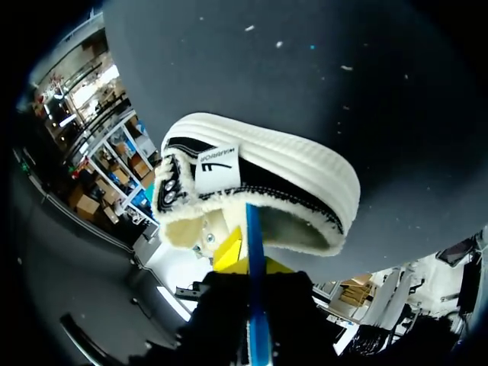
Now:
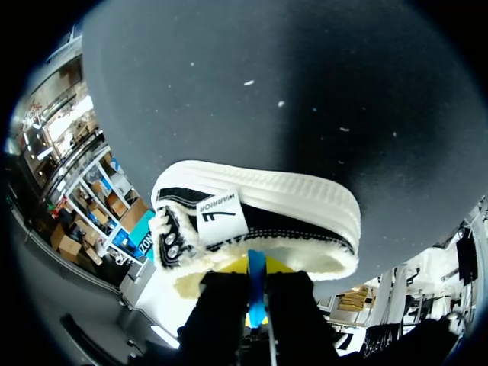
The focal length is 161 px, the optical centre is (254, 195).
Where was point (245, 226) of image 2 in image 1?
[238, 180]
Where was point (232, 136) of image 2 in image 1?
[238, 93]
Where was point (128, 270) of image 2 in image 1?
[144, 230]
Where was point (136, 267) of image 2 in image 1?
[152, 227]
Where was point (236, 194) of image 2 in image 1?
[237, 149]
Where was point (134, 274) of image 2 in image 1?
[149, 234]
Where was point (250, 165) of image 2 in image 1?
[255, 123]
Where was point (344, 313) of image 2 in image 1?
[344, 305]
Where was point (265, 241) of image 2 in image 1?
[252, 196]
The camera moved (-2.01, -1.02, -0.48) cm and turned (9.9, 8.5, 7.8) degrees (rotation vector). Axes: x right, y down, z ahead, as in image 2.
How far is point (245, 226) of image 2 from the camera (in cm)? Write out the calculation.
Match in image 1: (238, 180)
Lens distortion: small
With the camera's turn undone = (238, 180) rotated by (-9.9, -8.5, -7.8) degrees = (213, 212)
Parallax in x = 213 − 245 = -32 px
Pixels from centre = 213 − 254 = -41 px
Depth = (focal length × move right − pixels from centre × move ahead) / parallax = (161 × (-2.01) − (-41) × (-0.48)) / (-32) = (-323.61 − 19.68) / (-32) = -343.29 / (-32) = 10.7 cm
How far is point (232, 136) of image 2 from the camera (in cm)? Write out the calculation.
Match in image 1: (238, 93)
Lens distortion: too large to triangulate
Estimated depth ≈ 11.6 cm
